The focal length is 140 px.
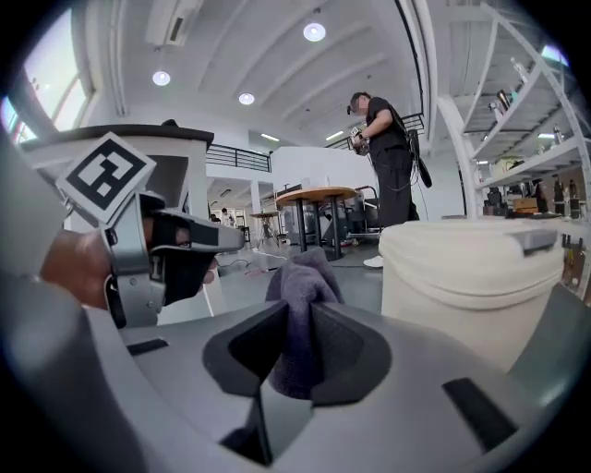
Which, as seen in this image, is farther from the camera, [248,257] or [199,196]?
[248,257]

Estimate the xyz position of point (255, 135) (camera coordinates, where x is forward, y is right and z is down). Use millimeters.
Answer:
(5591, -1906, -4489)

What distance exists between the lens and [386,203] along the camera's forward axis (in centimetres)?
96.0

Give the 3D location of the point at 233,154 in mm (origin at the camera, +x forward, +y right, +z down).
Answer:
(4694, -2429, -2963)

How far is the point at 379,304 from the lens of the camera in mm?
584

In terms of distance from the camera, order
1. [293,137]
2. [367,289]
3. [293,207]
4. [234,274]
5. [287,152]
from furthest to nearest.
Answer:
1. [293,137]
2. [287,152]
3. [293,207]
4. [234,274]
5. [367,289]

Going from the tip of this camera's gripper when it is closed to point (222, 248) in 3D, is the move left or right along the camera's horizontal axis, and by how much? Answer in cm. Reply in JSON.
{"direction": "left", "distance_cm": 7.2}

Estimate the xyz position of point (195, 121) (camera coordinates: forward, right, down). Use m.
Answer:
(3.609, -3.698, -4.038)

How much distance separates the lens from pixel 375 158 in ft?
3.26

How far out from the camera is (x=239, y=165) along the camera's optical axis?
193.33 inches

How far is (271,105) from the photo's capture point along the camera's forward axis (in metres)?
4.91

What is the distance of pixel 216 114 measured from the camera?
403.6cm

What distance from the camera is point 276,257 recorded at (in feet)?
6.34

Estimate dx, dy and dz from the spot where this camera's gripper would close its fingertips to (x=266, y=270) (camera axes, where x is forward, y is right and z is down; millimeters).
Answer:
(1281, -301, 346)

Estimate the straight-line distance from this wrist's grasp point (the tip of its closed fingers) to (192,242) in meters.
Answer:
0.10

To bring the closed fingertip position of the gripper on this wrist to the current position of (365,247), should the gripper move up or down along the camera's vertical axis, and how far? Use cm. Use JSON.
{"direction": "down", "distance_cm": 17.1}

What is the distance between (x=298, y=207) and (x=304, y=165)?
3312 mm

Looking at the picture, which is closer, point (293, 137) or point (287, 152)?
point (287, 152)

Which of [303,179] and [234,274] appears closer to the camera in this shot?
[234,274]

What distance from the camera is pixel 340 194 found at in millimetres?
1485

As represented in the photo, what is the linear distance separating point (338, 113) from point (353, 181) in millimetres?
4874

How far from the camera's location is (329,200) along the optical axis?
1.75 meters

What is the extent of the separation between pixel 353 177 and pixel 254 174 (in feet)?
12.15

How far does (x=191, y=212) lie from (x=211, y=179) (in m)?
5.18

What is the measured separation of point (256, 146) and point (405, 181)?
662.2cm

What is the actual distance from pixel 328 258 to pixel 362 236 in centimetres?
66.8

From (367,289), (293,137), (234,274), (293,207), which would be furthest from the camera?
(293,137)
